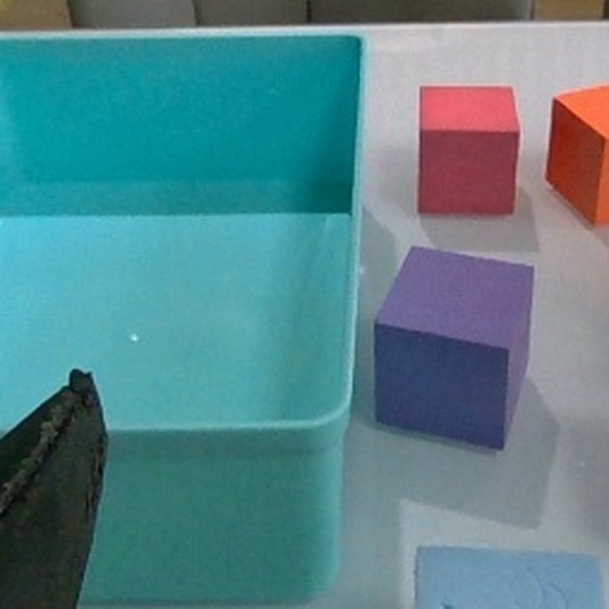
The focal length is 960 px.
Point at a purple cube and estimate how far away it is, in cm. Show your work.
Pixel: (454, 322)
Edge pixels: (435, 435), (466, 256)
Size in the image = √((466 − 435)² + (435 − 256)²) = 182 px
Physical size ≈ 8.1 cm
Depth = focal length × physical size ÷ size in the image = 960 × 8.1 ÷ 182 = 42.7 cm
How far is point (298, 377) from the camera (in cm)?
46.2
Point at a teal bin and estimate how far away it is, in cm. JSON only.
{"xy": [128, 212], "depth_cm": 58.7}
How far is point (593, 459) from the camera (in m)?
0.418
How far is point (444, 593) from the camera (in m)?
0.291
